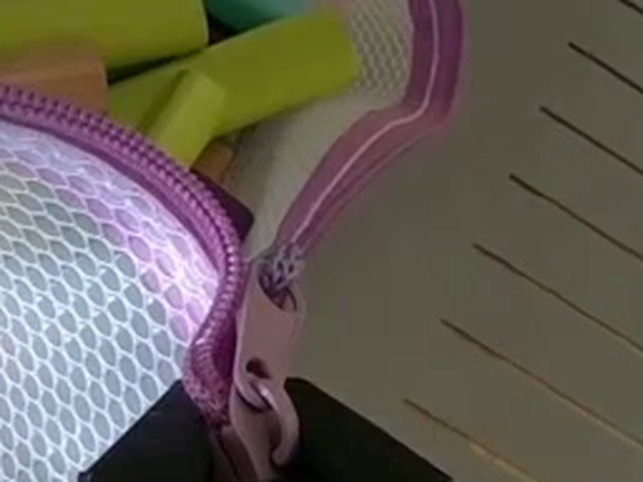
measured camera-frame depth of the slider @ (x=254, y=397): 9.0 centimeters
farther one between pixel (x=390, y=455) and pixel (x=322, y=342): pixel (x=322, y=342)
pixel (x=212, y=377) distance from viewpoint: 8.8 centimeters
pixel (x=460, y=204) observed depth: 31.4 centimeters
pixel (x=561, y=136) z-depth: 33.9 centimeters
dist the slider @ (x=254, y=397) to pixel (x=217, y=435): 0.6 centimeters
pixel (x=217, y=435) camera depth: 8.9 centimeters
